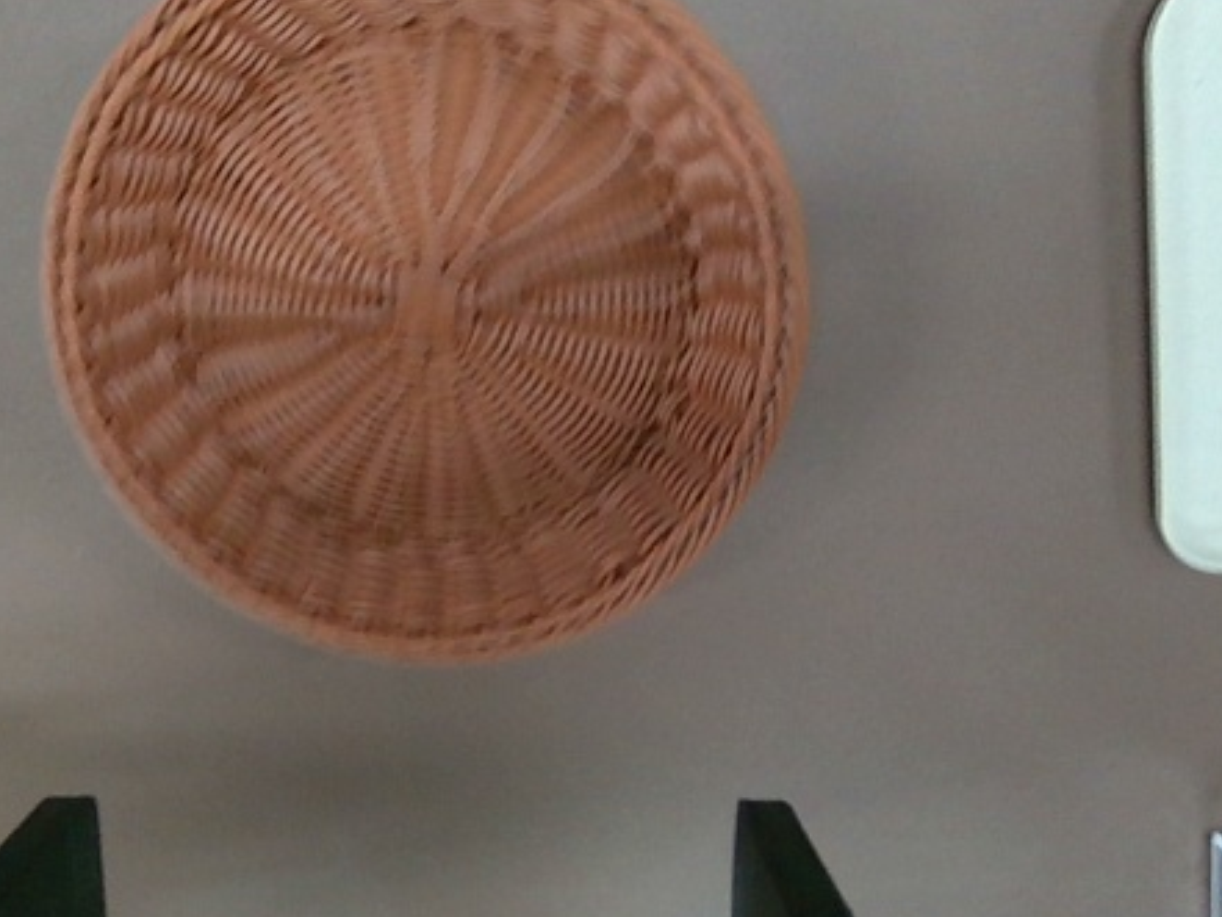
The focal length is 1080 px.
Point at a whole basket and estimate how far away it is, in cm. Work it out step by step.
Pixel: (422, 278)
Opposite edges: (81, 431), (771, 136)
Size in the image = sqrt((771 - 81)^2 + (431 - 136)^2) = 750 px
Real size ≈ 28.8 cm
Distance = focal length * real size / size in the image = 1080 * 28.8 / 750 = 41.5 cm
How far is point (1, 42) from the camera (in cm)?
43.1
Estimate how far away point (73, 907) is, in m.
0.140
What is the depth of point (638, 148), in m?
0.423
